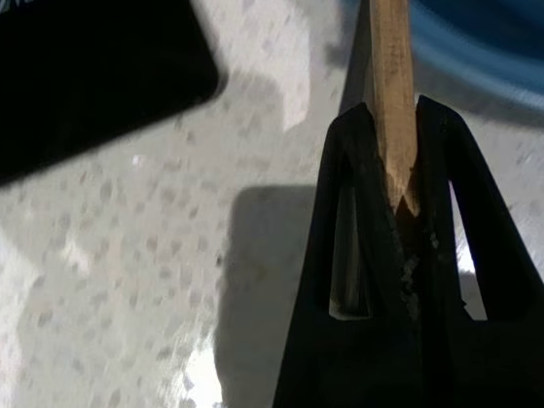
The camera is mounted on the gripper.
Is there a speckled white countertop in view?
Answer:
yes
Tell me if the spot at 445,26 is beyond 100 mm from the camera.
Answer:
yes
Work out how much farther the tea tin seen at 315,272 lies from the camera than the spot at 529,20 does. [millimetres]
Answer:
not in this picture
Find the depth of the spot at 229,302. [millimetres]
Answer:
165
